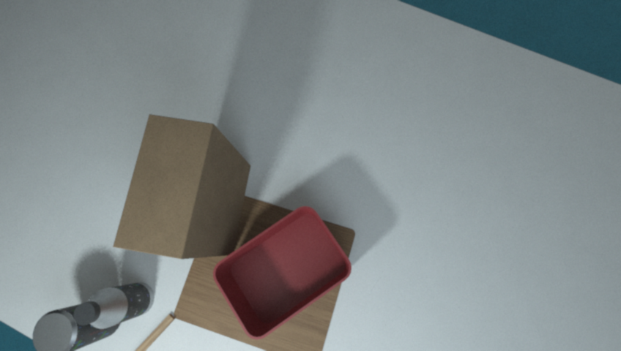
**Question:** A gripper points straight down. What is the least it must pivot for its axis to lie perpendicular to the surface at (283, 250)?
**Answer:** roughly 0°

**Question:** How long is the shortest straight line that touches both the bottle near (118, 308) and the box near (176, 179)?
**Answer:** roughly 3.7 inches

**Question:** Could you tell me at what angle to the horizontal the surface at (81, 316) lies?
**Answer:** roughly 0°

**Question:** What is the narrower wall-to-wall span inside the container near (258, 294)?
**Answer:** roughly 4.9 inches

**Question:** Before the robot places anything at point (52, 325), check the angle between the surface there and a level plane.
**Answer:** roughly 0°

